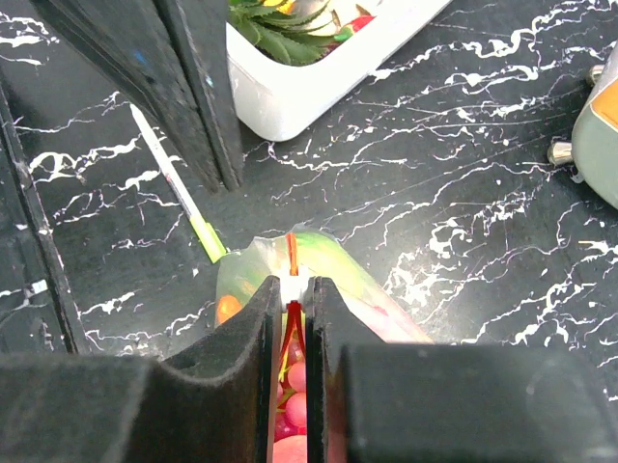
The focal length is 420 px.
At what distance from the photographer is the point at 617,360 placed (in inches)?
15.83

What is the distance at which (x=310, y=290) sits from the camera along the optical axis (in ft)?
0.442

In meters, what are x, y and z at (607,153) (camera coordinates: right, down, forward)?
(0.275, -0.072, 0.375)

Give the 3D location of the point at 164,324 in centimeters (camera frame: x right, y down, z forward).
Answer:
(-11.9, 7.7, 34.8)

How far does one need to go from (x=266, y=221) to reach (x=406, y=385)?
0.354 metres

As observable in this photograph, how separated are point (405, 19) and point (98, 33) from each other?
0.240 m

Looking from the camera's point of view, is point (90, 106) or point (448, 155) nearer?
point (90, 106)

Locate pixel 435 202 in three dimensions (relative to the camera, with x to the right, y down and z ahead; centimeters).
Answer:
(12.5, -2.9, 41.4)

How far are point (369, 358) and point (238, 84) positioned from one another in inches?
12.01

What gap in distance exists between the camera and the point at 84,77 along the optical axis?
1.280ft

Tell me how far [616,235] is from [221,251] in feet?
1.356

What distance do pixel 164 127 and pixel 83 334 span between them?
0.284 m

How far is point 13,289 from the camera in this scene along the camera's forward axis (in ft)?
1.108

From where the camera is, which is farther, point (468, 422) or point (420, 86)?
point (420, 86)

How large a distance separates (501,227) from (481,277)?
59mm

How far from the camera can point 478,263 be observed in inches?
15.92

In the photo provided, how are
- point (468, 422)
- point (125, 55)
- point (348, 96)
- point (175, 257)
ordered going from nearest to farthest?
point (468, 422)
point (125, 55)
point (175, 257)
point (348, 96)

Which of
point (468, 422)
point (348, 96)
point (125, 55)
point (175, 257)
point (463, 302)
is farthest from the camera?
point (348, 96)

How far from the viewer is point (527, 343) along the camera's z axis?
0.392 meters

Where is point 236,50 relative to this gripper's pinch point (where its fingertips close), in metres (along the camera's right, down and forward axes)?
(-0.040, -0.128, 0.106)

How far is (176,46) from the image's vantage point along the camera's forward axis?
0.102 metres

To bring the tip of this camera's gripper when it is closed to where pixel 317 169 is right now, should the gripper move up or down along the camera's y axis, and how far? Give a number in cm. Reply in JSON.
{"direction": "up", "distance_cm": 7.8}

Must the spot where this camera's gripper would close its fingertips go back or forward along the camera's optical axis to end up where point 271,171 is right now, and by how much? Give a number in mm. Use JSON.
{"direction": "forward", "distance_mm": 246}

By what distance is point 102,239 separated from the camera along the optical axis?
35.7cm

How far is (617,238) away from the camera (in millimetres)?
437

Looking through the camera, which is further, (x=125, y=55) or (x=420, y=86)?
(x=420, y=86)

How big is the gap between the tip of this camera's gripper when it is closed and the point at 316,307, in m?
0.034
